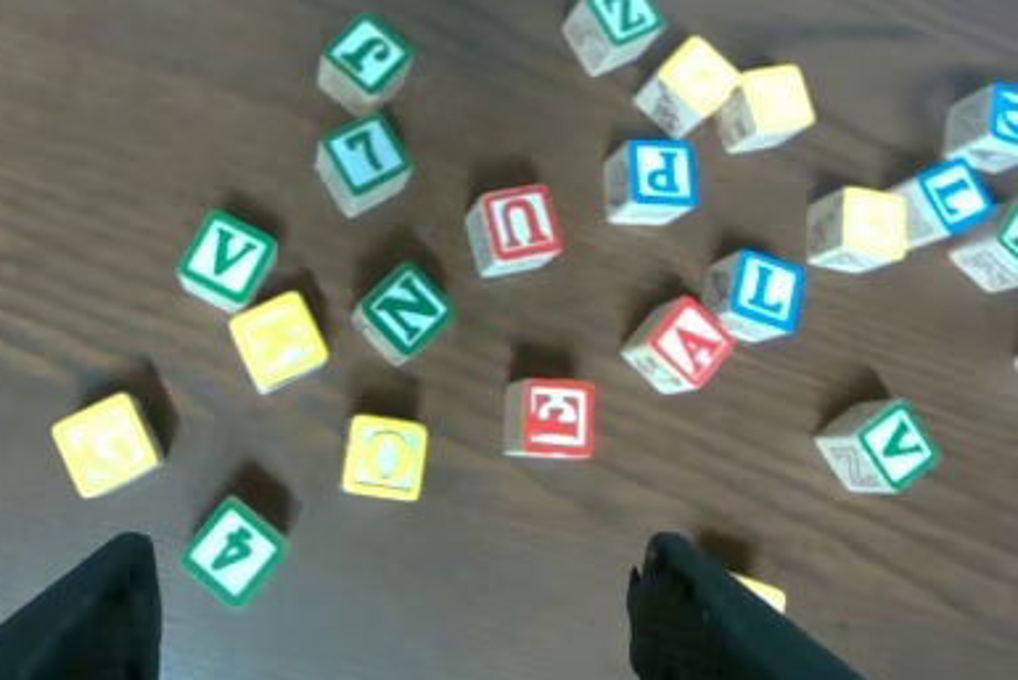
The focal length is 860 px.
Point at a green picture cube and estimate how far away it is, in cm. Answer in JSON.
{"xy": [363, 162], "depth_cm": 35.8}
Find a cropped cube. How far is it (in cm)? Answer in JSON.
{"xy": [686, 91], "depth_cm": 38.7}
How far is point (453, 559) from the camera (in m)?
0.36
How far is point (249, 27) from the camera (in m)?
0.40
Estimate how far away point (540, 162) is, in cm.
40.2
